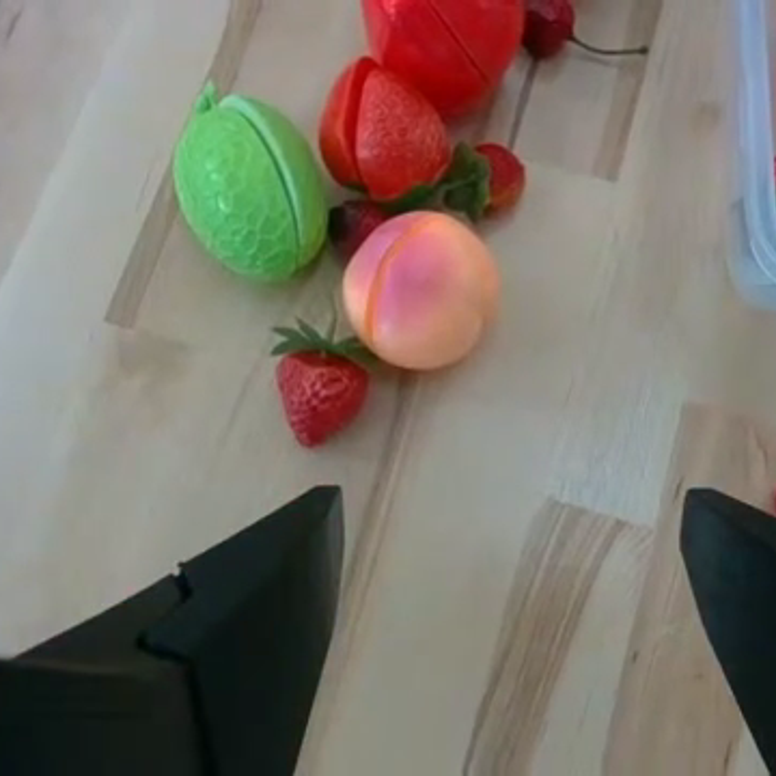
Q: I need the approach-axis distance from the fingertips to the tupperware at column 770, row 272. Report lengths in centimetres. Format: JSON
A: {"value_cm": 11.2}
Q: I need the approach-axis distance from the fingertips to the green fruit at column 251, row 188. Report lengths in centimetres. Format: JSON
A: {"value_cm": 14.6}
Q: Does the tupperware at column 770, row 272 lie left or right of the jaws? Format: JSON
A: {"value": "right"}
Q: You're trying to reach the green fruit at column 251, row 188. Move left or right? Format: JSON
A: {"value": "left"}
